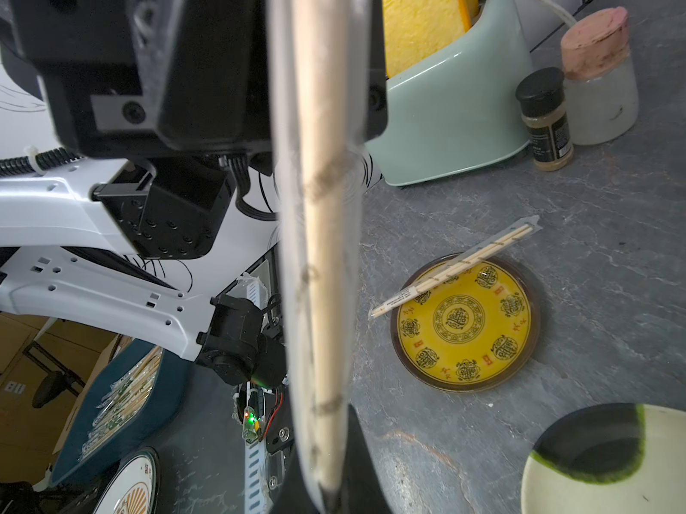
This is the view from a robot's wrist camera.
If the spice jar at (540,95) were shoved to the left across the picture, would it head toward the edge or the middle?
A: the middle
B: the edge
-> A
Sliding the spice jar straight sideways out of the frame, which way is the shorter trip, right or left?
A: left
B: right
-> B
